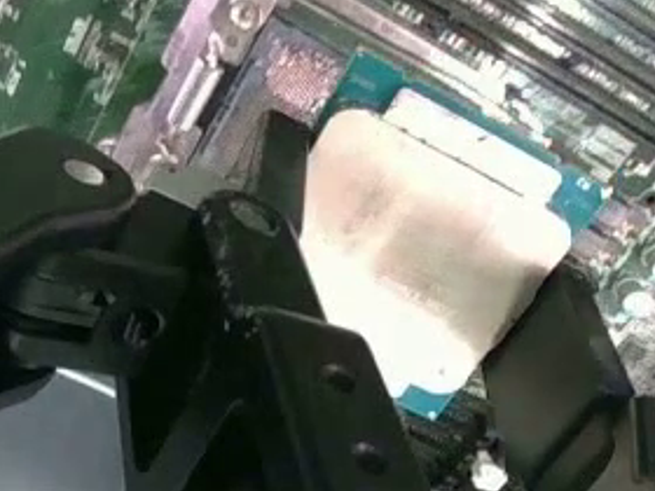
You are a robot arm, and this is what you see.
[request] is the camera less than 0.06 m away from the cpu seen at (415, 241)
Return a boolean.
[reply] false
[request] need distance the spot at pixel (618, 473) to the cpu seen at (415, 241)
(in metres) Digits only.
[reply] 0.046
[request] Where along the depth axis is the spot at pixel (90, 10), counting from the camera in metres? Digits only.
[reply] 0.223
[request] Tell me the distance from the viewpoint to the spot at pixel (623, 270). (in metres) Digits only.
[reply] 0.252
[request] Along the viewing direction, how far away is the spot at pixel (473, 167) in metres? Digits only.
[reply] 0.140
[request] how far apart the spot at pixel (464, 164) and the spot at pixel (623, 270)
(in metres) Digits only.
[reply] 0.130
